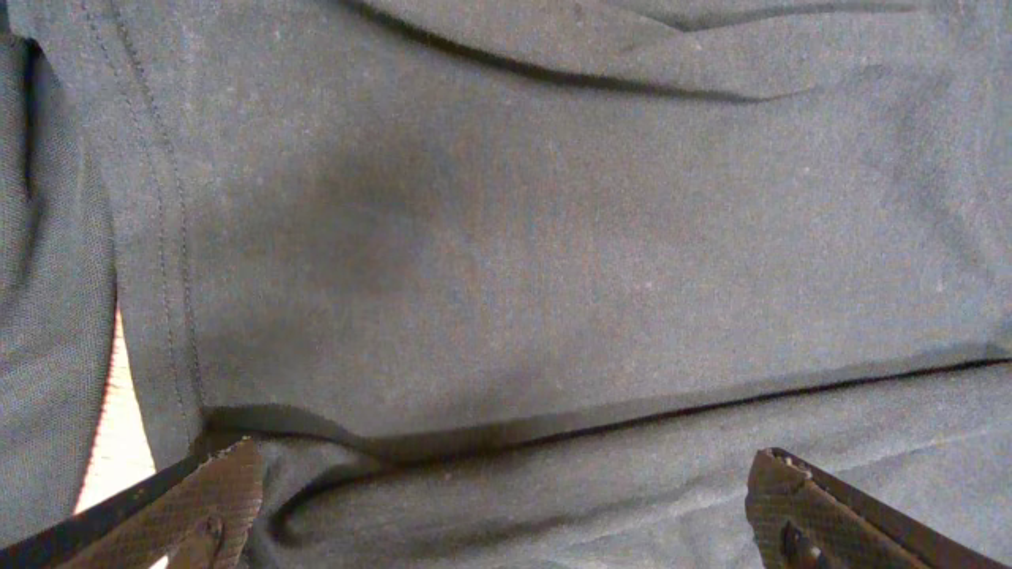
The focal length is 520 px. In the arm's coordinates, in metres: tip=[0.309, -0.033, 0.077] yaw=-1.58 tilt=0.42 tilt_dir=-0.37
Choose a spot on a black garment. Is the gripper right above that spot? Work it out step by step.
Black garment: at (514, 222)
Going straight down, the gripper lands at: (466, 365)
Gap right in the image ≈ 0.017 m
Gap up in the image ≈ 0.050 m
Image right, in the arm's axes = (cos(yaw), sin(yaw)) = (cos(-1.58), sin(-1.58)) = (-0.009, -1.000)
Image up, in the arm's axes = (-sin(yaw), cos(yaw)) = (1.000, -0.009)
Move = gap right × image right + gap up × image up = 0.017 × (-0.009, -1.000) + 0.050 × (1.000, -0.009) = (0.050, -0.017) m
Target = tip + move = (0.309, -0.033) + (0.050, -0.017) = (0.359, -0.050) m
Length of the move = √(0.050² + (-0.017)²) = 0.053 m
Lined up (within 0.02 m)? 0.053 ≥ 0.02, so no
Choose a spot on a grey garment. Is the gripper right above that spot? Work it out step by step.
Grey garment: at (54, 206)
Going straight down, the gripper lands at: (466, 365)
Gap right in the image ≈ -0.123 m
Gap up in the image ≈ 0.053 m
Image right, in the arm's axes = (cos(yaw), sin(yaw)) = (cos(-1.58), sin(-1.58)) = (-0.009, -1.000)
Image up, in the arm's axes = (-sin(yaw), cos(yaw)) = (1.000, -0.009)
Move = gap right × image right + gap up × image up = -0.123 × (-0.009, -1.000) + 0.053 × (1.000, -0.009) = (0.054, 0.123) m
Target = tip + move = (0.309, -0.033) + (0.054, 0.123) = (0.363, 0.090) m
Length of the move = √(0.054² + 0.123²) = 0.134 m
Lined up (within 0.02 m)? 0.134 ≥ 0.02, so no
